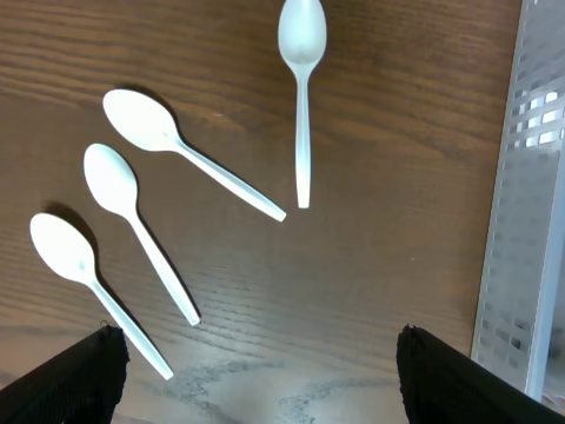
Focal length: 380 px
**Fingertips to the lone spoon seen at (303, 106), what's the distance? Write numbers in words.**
twenty-four centimetres

